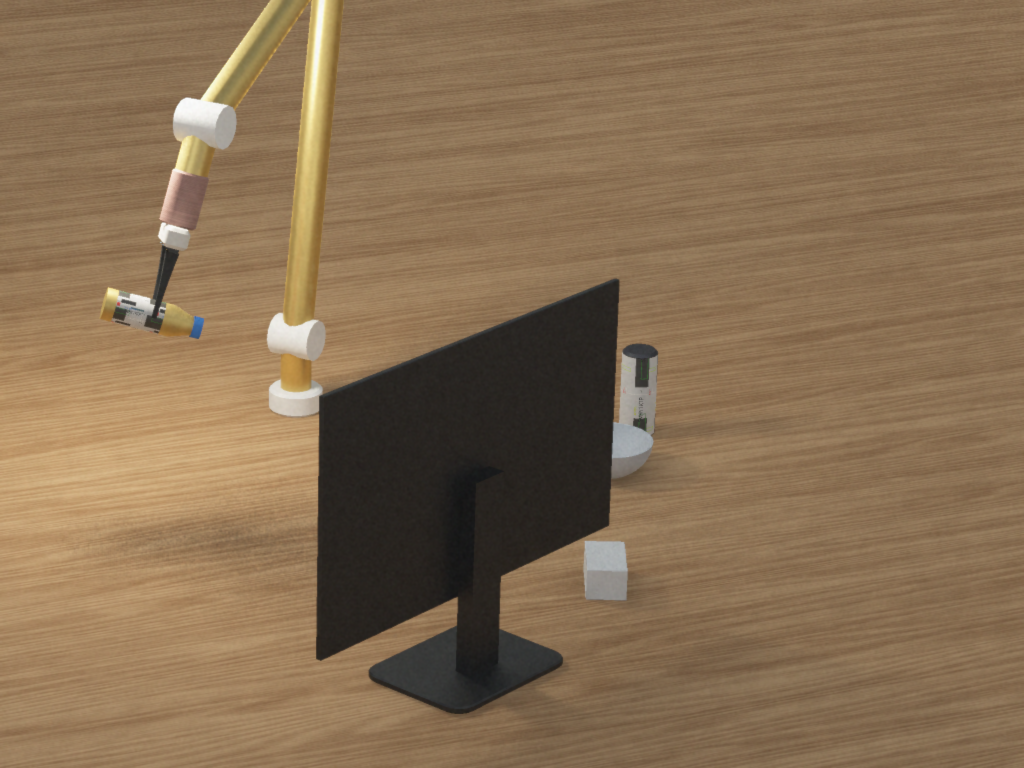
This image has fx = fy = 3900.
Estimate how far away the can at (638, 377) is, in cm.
585.0
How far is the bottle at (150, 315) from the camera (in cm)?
536.7
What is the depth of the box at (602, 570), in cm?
526.0
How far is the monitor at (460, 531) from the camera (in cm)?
495.5
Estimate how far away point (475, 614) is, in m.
4.971
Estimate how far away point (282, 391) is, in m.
5.815
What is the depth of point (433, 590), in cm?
493.3
